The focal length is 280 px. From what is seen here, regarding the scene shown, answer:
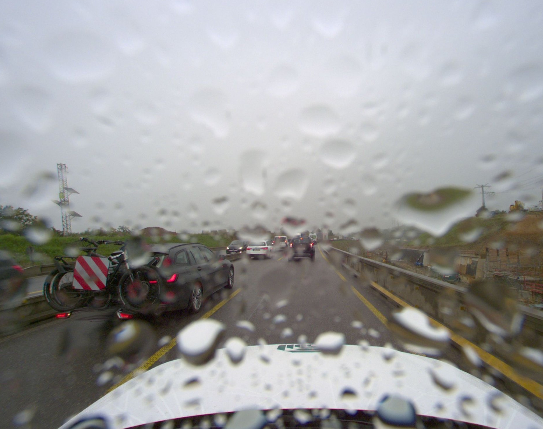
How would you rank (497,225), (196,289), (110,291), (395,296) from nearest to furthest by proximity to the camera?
1. (110,291)
2. (196,289)
3. (395,296)
4. (497,225)

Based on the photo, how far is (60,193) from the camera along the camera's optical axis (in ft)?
134

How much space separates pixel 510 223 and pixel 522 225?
19.7ft

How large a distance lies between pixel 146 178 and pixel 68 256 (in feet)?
4.98

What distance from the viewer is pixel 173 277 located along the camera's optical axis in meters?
4.81

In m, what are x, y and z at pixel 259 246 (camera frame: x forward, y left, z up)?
(20.43, 0.78, -2.27)

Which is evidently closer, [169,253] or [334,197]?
[169,253]

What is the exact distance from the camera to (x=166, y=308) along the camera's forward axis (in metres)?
4.72

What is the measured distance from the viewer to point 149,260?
463cm

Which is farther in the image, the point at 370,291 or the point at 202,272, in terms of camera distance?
the point at 370,291

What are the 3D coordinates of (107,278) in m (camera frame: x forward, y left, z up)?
(4.27, 2.35, -0.92)

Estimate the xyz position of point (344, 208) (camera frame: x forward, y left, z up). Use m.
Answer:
(62.64, -16.60, 1.27)

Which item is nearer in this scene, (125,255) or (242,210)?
(125,255)

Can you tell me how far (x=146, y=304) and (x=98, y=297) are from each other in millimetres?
667

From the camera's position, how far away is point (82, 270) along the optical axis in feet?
13.8

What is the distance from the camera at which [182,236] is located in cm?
5082

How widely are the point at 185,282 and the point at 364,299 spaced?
4157 mm

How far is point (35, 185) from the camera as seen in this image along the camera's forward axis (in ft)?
13.5

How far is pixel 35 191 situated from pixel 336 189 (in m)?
61.5

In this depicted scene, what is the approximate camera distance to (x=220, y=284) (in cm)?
732

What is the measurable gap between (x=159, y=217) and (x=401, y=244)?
216 inches

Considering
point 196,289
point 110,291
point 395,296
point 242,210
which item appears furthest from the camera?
point 242,210

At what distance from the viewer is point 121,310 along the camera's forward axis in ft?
13.9
